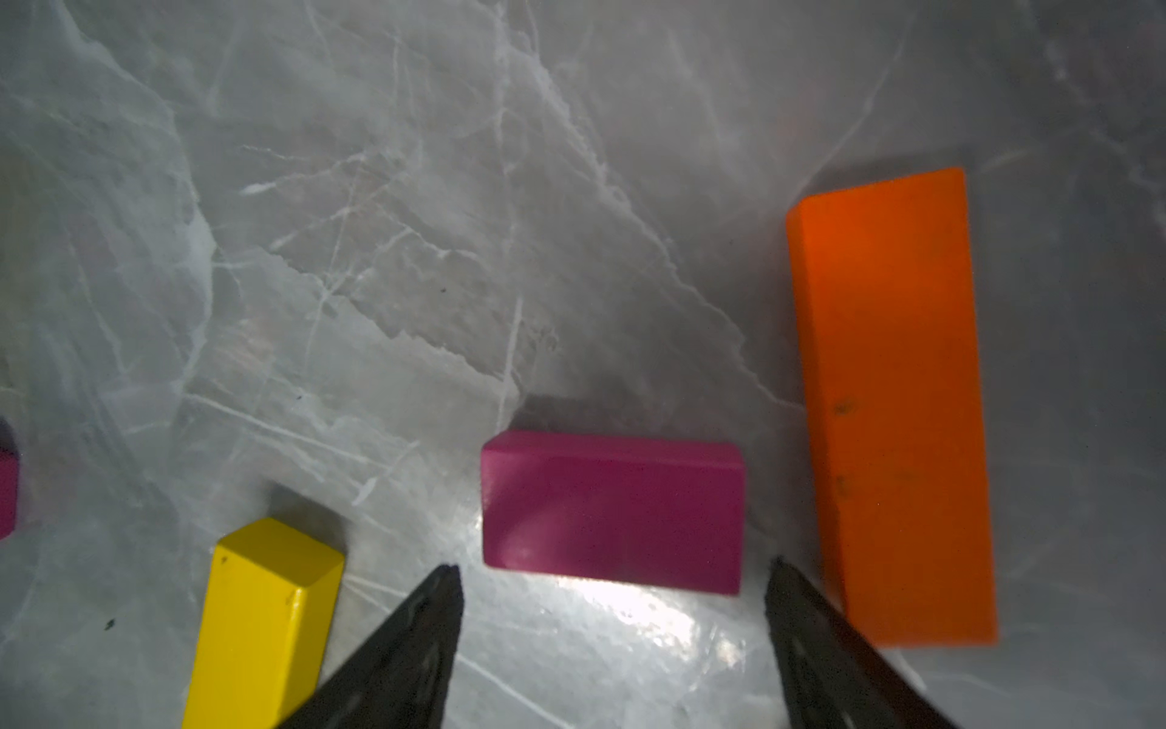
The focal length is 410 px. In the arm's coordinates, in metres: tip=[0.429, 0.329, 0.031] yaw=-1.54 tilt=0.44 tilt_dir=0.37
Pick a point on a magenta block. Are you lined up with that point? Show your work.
Magenta block: pixel (611, 511)
Where the gripper would land: (599, 589)
Gap right in the image: about 0.003 m
Gap up in the image: about 0.018 m
Image right, in the arm's axes = (cos(yaw), sin(yaw)) = (cos(-1.54), sin(-1.54)) = (0.031, -1.000)
Image up, in the arm's axes = (-sin(yaw), cos(yaw)) = (1.000, 0.031)
Move = gap right * image right + gap up * image up = 0.003 * (0.031, -1.000) + 0.018 * (1.000, 0.031) = (0.018, -0.002) m
Goal = tip + move = (0.429, 0.329) + (0.018, -0.002) = (0.447, 0.327) m
Length of the move = sqrt(0.018^2 + (-0.002)^2) = 0.018 m
Lined up (within 0.02 m)? 0.018 < 0.02, so yes
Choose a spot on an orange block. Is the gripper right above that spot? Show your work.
Orange block: pixel (893, 404)
Where the gripper would land: (599, 589)
Gap right in the image: about 0.060 m
Gap up in the image: about 0.042 m
Image right, in the arm's axes = (cos(yaw), sin(yaw)) = (cos(-1.54), sin(-1.54)) = (0.031, -1.000)
Image up, in the arm's axes = (-sin(yaw), cos(yaw)) = (1.000, 0.031)
Move = gap right * image right + gap up * image up = 0.060 * (0.031, -1.000) + 0.042 * (1.000, 0.031) = (0.044, -0.059) m
Goal = tip + move = (0.429, 0.329) + (0.044, -0.059) = (0.473, 0.270) m
Length of the move = sqrt(0.044^2 + (-0.059)^2) = 0.074 m
Lined up (within 0.02 m)? 0.074 >= 0.02, so no
